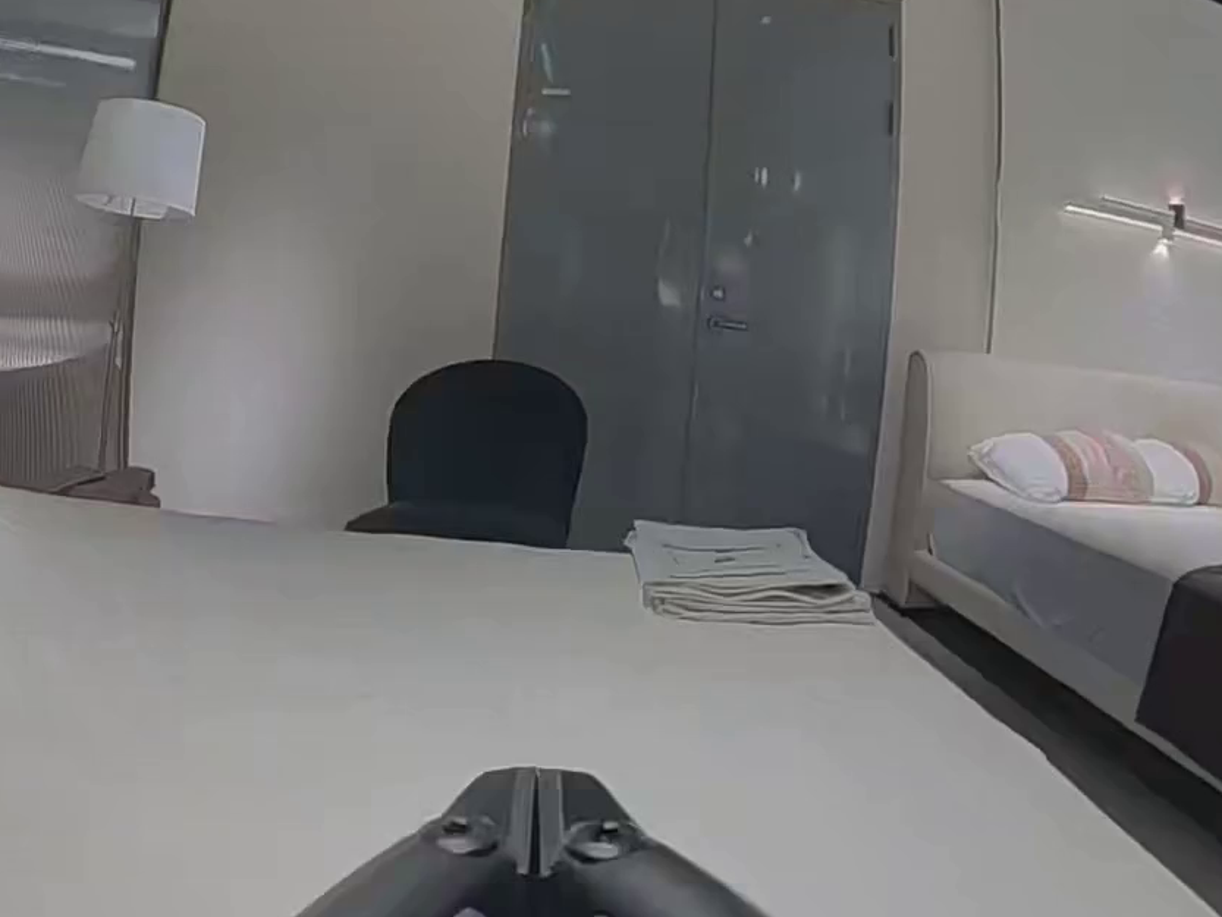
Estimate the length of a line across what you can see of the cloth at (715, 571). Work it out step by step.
Actual size ~ 29.3 cm
Edges: (637, 567), (848, 580)
Size in pixels = sqrt((848 - 637)**2 + (580 - 567)**2) = 211 px
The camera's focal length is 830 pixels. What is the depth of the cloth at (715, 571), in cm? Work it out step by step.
Distance = focal length * actual size / size in pixels = 830 * 29.3 / 211 = 115.3 cm
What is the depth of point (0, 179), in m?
1.930
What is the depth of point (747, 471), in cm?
295.8
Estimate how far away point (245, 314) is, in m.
2.784
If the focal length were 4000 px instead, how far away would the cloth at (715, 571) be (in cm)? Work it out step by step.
Distance = focal length * actual size / size in pixels = 4000 * 29.3 / 211 = 555.5 cm
